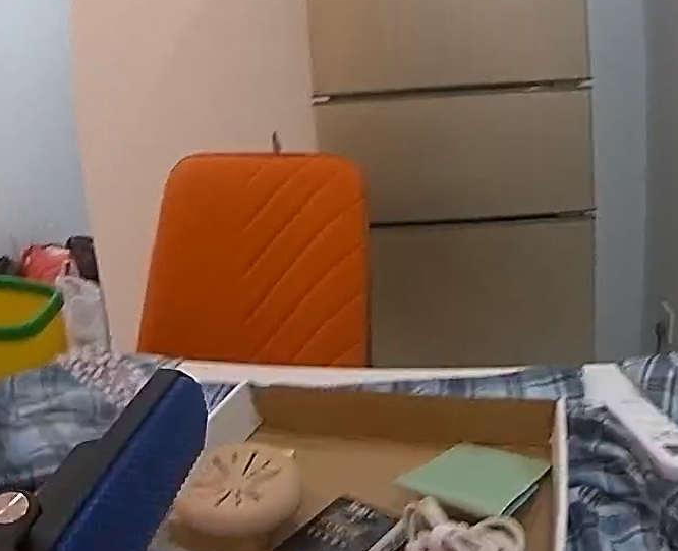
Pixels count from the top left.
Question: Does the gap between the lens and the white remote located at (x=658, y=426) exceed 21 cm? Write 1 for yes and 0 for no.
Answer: 1

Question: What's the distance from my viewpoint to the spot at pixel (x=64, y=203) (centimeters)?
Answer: Approximately 344.8 cm.

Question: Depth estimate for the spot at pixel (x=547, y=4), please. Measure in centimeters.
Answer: Approximately 100.1 cm.

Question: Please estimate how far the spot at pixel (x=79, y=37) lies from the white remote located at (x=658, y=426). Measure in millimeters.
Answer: Approximately 1920 mm.

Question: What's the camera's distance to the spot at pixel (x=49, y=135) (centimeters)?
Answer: Approximately 329.3 cm.

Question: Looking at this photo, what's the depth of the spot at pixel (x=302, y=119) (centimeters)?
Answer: Approximately 168.6 cm.

